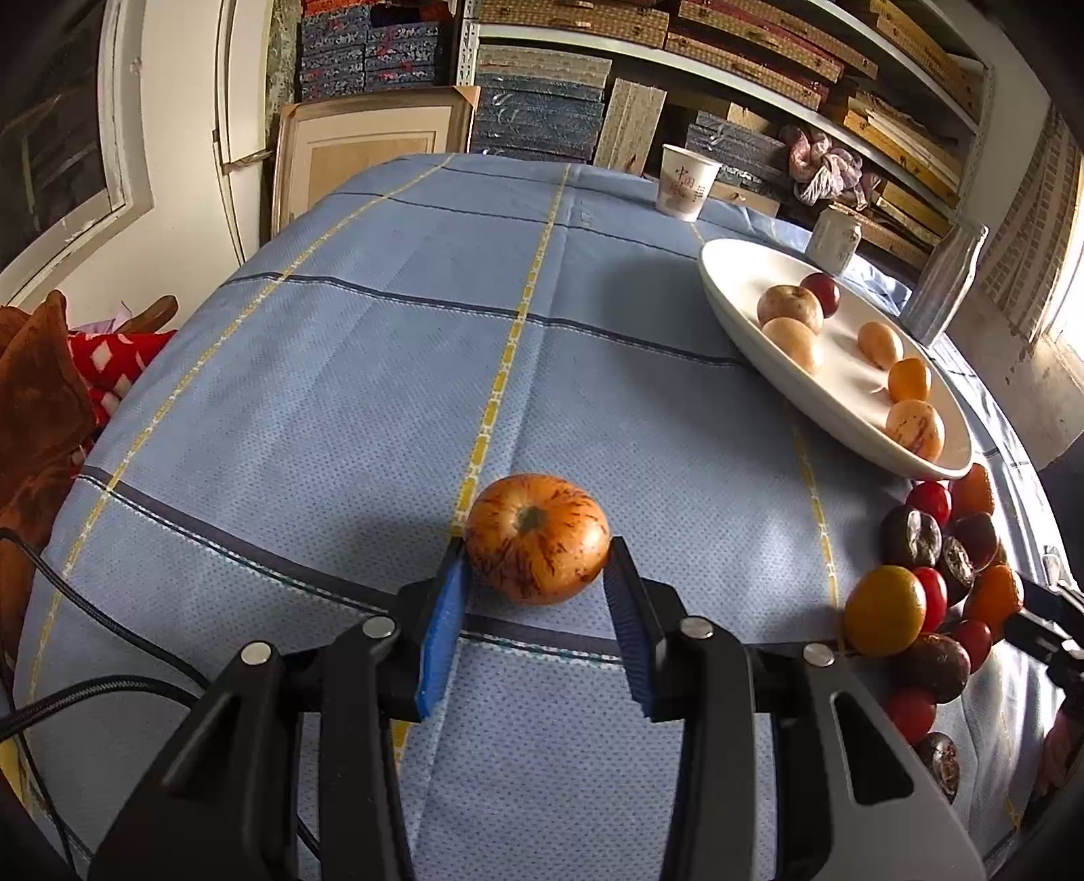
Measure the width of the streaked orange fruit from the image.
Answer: 3.9 centimeters.
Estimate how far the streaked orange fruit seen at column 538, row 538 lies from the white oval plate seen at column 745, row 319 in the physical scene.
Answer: 16.2 centimeters.
